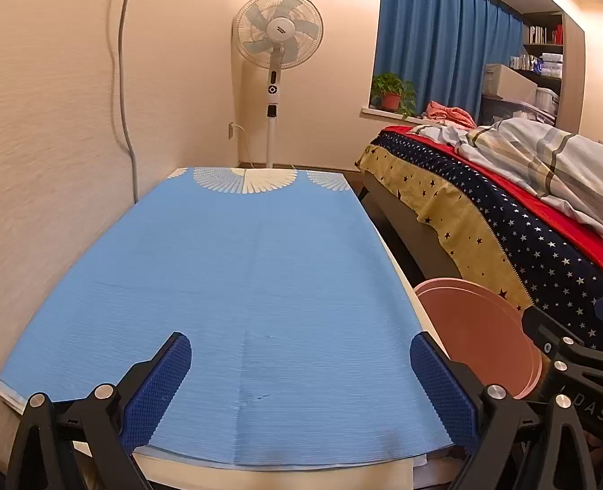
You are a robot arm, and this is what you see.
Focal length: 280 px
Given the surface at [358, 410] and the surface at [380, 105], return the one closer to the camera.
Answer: The surface at [358, 410].
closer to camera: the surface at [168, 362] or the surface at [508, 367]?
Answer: The surface at [168, 362].
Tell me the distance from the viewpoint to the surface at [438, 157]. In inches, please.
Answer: 26.8 in.
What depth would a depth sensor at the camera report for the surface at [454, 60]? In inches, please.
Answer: 69.2 in.
